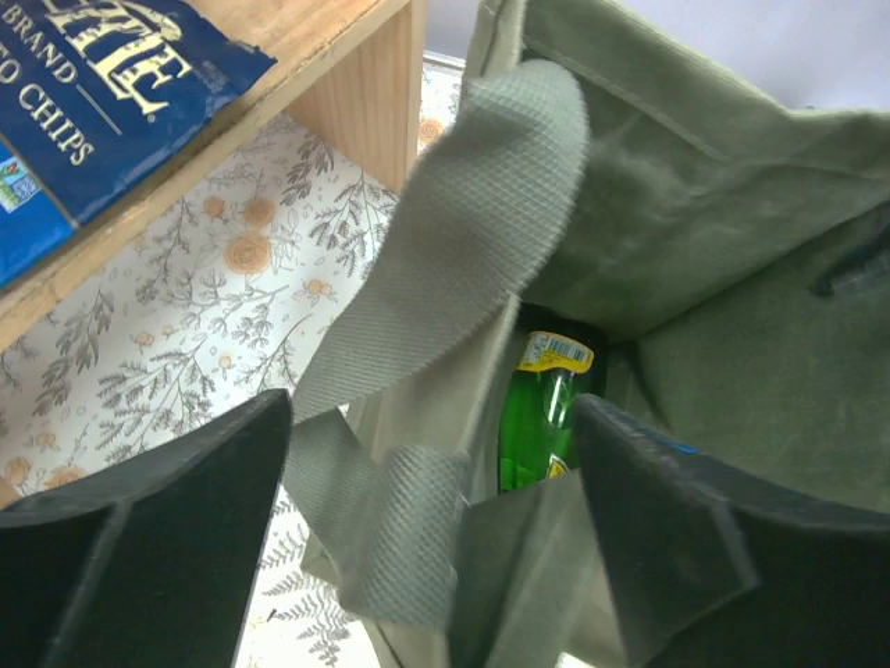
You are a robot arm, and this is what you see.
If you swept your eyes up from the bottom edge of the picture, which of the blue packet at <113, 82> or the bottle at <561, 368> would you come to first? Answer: the bottle
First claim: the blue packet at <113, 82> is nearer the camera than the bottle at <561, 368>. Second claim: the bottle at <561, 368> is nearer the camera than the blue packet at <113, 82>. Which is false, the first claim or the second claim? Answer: the second claim
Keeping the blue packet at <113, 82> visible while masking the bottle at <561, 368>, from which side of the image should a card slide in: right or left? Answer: right
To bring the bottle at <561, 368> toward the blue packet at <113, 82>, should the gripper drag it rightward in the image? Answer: no
